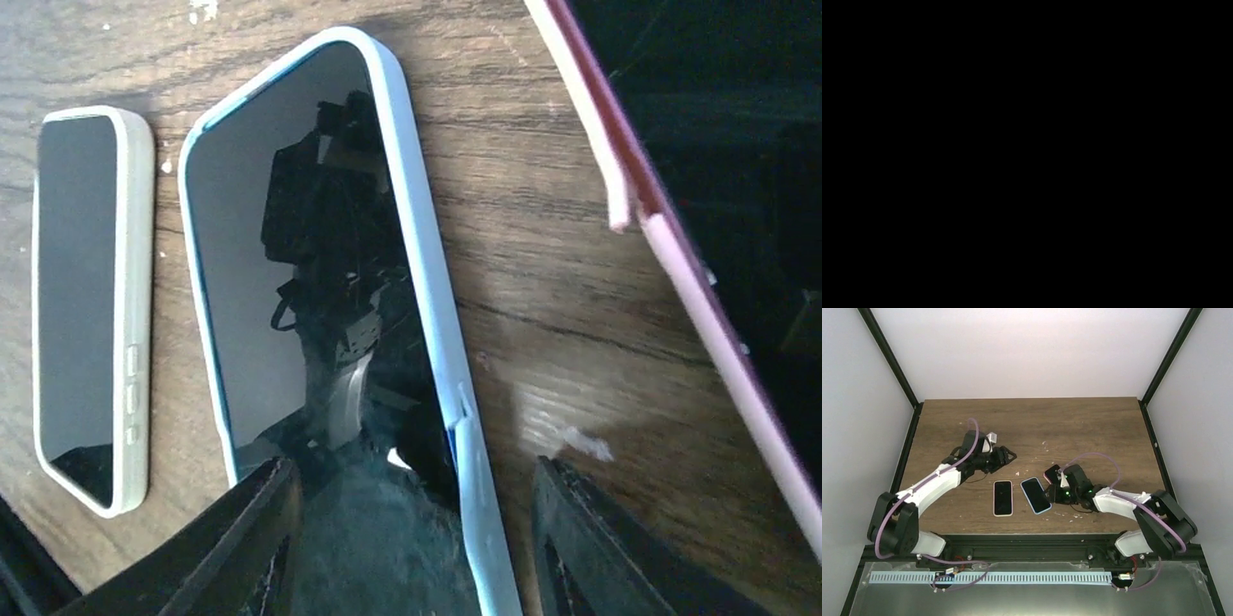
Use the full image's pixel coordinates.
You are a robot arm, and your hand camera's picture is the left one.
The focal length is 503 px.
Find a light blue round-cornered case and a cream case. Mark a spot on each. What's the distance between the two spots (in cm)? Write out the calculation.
Light blue round-cornered case: pixel (309, 257), depth ≈ 11.8 cm
Cream case: pixel (79, 296), depth ≈ 19.0 cm
Gap across the image ≈ 10.2 cm
Depth gap = 19.0 - 11.8 = 7.2 cm
Straight-line distance = sqrt(gap across the image^2 + depth gap^2) = sqrt(10.2^2 + 7.2^2) = 12.5 cm
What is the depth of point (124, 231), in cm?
16.8
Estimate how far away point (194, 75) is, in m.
0.16
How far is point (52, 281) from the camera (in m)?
0.20
